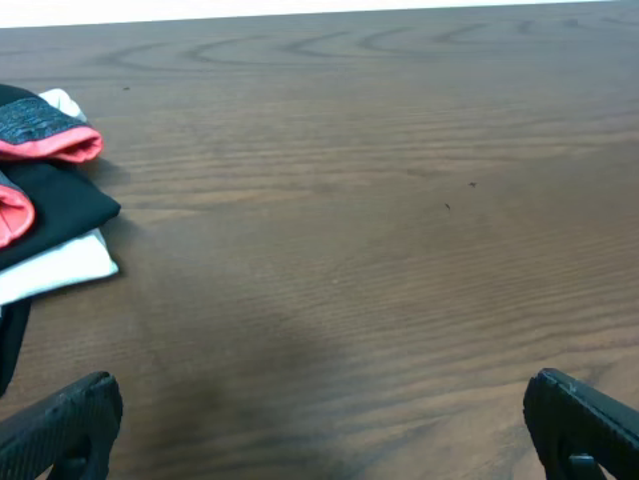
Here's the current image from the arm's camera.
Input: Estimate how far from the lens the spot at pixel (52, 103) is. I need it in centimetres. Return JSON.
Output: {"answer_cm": 31.9}
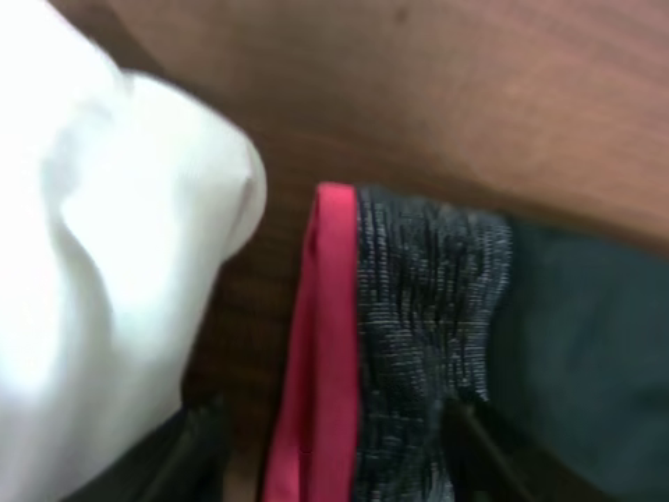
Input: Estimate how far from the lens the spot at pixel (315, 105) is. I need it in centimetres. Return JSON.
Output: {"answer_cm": 13.4}
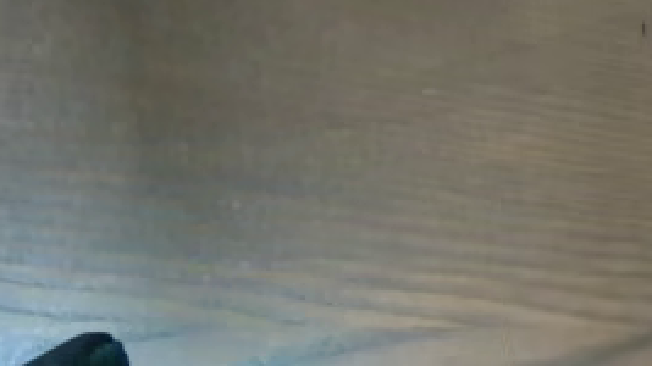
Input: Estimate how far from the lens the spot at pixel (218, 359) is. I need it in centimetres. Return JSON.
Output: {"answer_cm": 32.1}
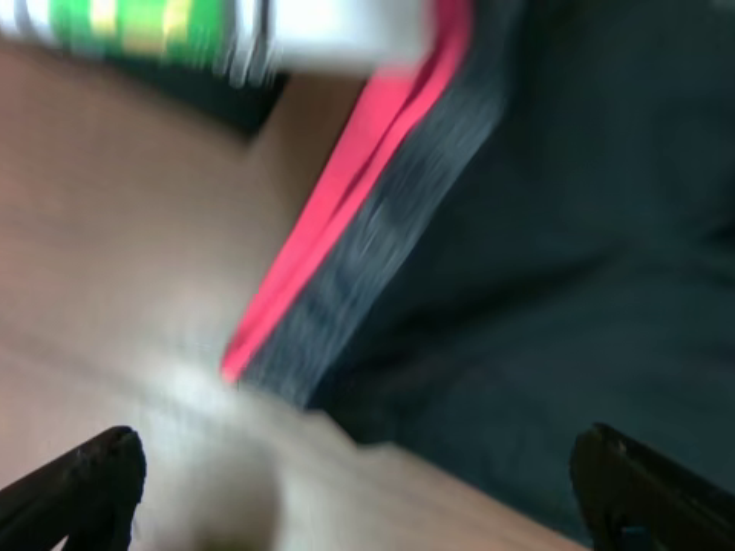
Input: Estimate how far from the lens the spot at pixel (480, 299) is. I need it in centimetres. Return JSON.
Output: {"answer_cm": 28.0}
